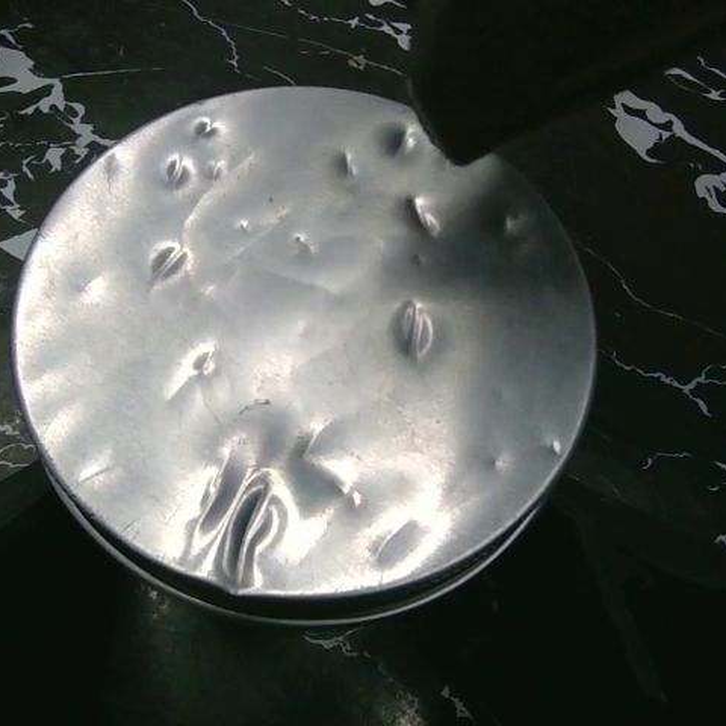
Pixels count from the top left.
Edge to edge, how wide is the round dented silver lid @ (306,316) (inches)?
3.1 inches.
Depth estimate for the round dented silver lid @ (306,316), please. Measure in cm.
9.1 centimetres.
